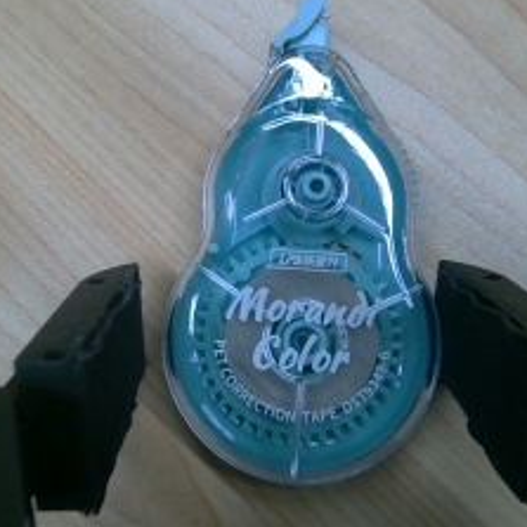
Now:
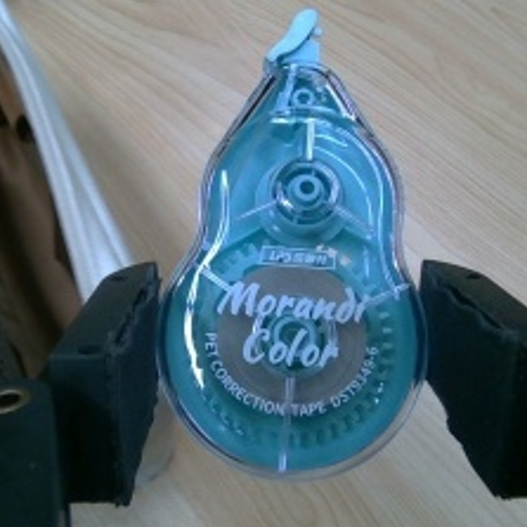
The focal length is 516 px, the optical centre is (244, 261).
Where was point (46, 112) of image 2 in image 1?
out of view
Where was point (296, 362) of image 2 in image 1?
moved
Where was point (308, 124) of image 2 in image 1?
moved
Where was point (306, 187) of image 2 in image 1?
moved
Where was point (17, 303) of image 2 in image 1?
out of view
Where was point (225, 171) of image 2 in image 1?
moved
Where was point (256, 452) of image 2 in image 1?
moved
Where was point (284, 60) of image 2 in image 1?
moved
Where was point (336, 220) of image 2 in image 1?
moved
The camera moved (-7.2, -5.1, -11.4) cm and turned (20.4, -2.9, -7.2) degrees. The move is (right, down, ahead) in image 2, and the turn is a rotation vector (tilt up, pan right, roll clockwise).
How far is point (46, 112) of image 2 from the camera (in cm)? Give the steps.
Same point in image 1: out of view, so can't triangulate
Depth by eye ≈ 16.6 cm
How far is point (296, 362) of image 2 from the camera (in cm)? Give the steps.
Same point in image 1: it moved, so can't triangulate
Depth by eye ≈ 8.5 cm
